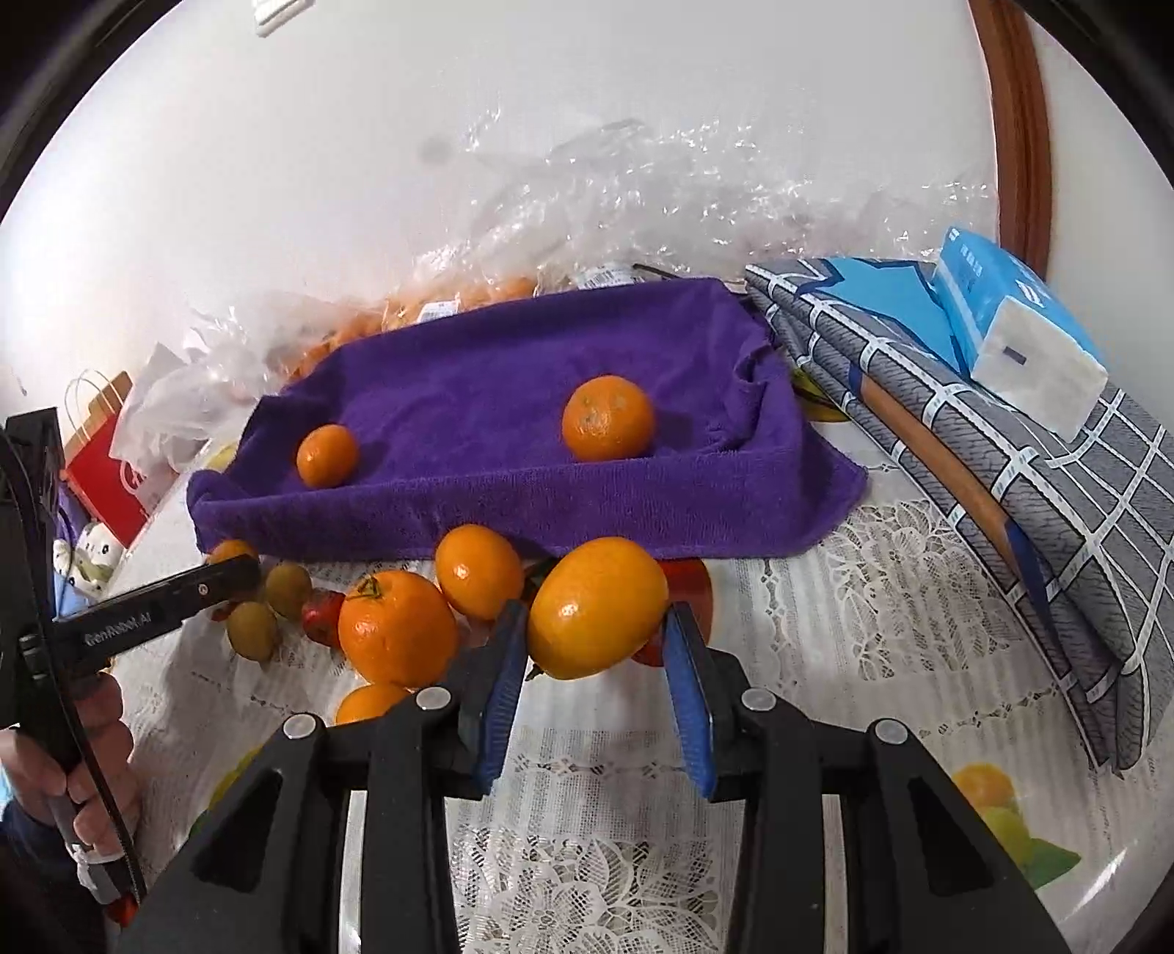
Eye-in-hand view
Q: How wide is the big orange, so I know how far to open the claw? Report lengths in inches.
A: 1.6 in
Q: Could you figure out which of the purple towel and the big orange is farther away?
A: the purple towel
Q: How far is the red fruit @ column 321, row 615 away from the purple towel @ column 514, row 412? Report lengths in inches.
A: 6.1 in
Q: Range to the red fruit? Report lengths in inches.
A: 6.0 in
